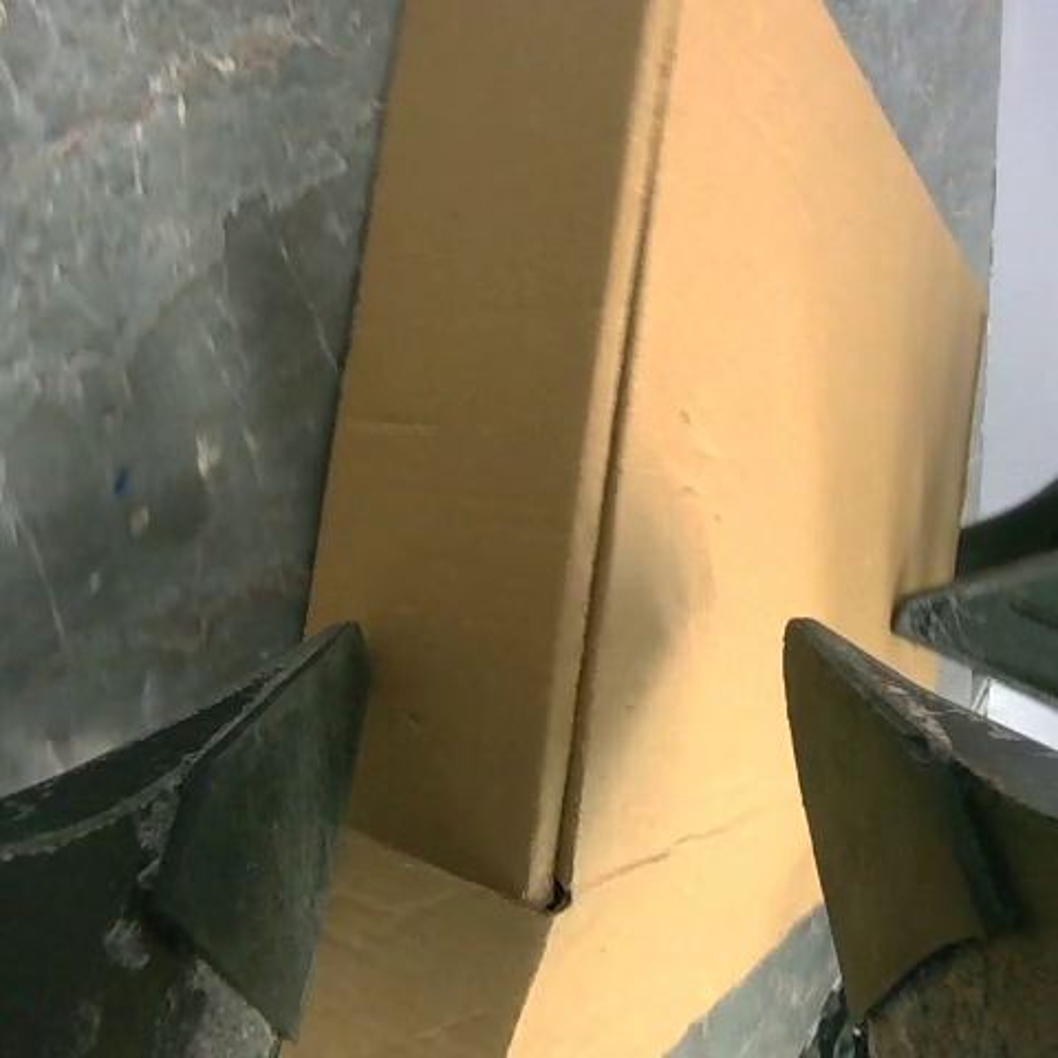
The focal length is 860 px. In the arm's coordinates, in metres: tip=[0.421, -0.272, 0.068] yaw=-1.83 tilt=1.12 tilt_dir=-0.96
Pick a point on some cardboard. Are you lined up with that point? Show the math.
Cardboard: pixel (660, 384)
Going straight down, the gripper lands at: (564, 638)
Gap right in the image ≈ 0.006 m
Gap up in the image ≈ 0.043 m
Image right, in the arm's axes = (cos(yaw), sin(yaw)) = (cos(-1.83), sin(-1.83)) = (-0.256, -0.967)
Image up, in the arm's axes = (-sin(yaw), cos(yaw)) = (0.967, -0.256)
Move = gap right · image right + gap up · image up = 0.006 · (-0.256, -0.967) + 0.043 · (0.967, -0.256) = (0.040, -0.017) m
New position = tip + move = (0.421, -0.272) + (0.040, -0.017) = (0.461, -0.289) m
Length of the move = √(0.040² + (-0.017)²) = 0.043 m
Lined up (within 0.02 m)? 0.043 ≥ 0.02, so no
